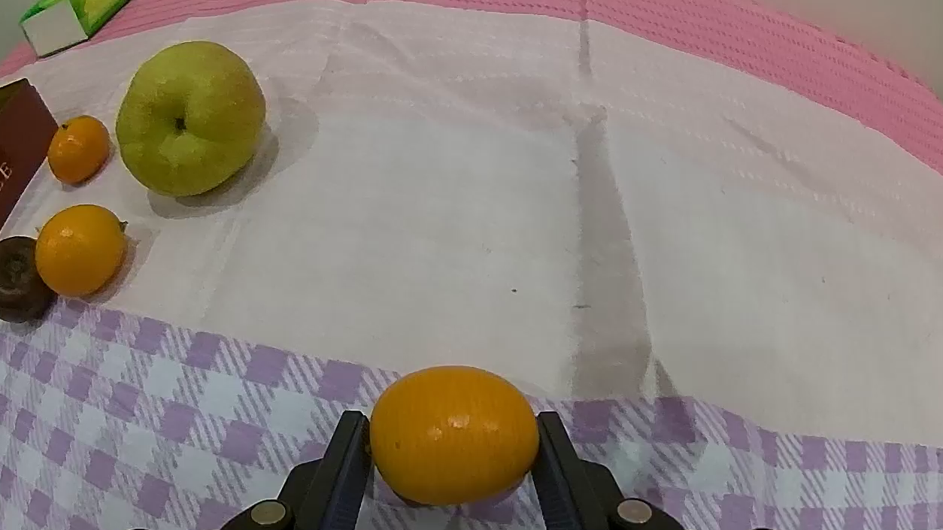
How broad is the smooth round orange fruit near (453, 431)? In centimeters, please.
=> 3.9
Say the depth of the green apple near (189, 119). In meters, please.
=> 0.142
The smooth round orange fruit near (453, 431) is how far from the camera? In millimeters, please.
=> 98
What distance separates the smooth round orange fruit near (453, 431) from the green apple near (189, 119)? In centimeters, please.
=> 14.3
